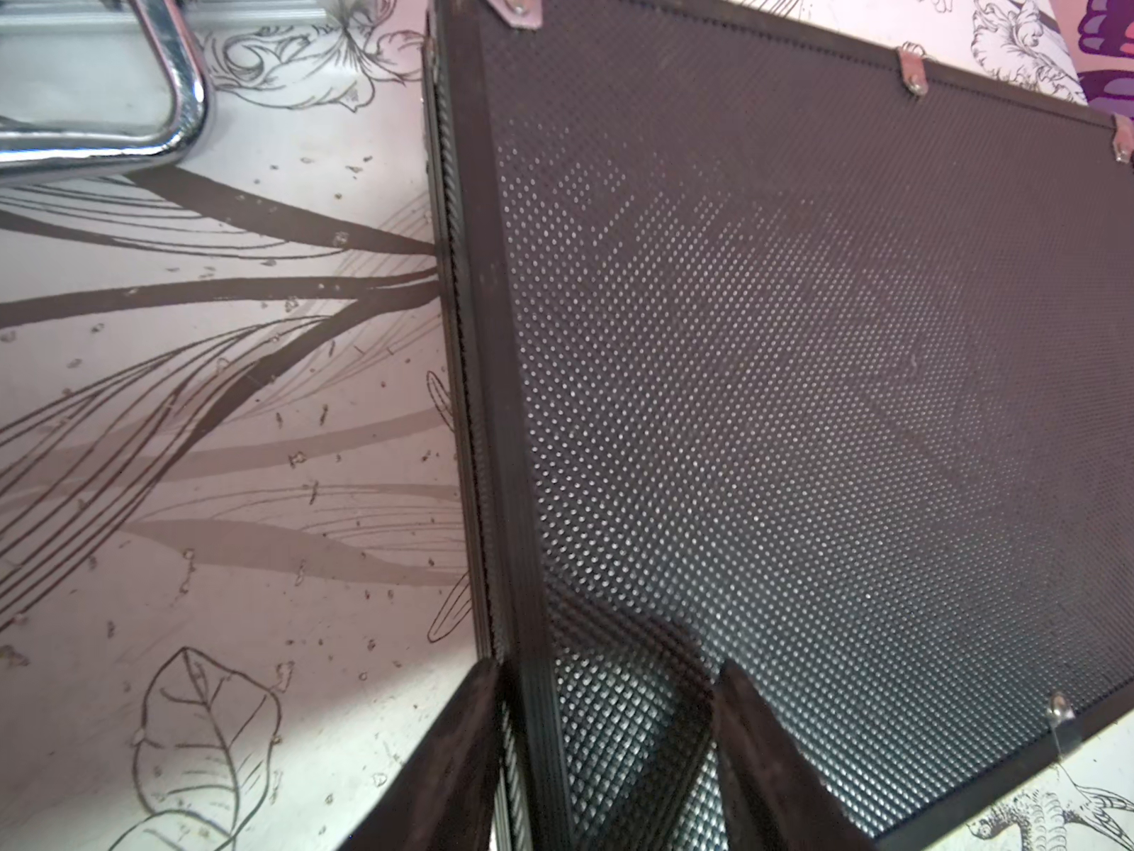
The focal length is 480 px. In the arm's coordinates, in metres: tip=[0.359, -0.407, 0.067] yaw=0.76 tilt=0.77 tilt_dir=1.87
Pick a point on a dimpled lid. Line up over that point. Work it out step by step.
Dimpled lid: at (833, 367)
Going straight down, the gripper lands at: (610, 686)
Gap right in the image ≈ 0.060 m
Gap up in the image ≈ 0.067 m
Image right, in the arm's axes = (cos(yaw), sin(yaw)) = (cos(0.76), sin(0.76)) = (0.725, 0.689)
Image up, in the arm's axes = (-sin(yaw), cos(yaw)) = (-0.689, 0.725)
Move = gap right * image right + gap up * image up = 0.060 * (0.725, 0.689) + 0.067 * (-0.689, 0.725) = (-0.003, 0.090) m
New position = tip + move = (0.359, -0.407) + (-0.003, 0.090) = (0.356, -0.317) m
Length of the move = sqrt((-0.003)^2 + 0.090^2) = 0.090 m
Lined up already (within 0.02 m)? 0.090 >= 0.02, so no
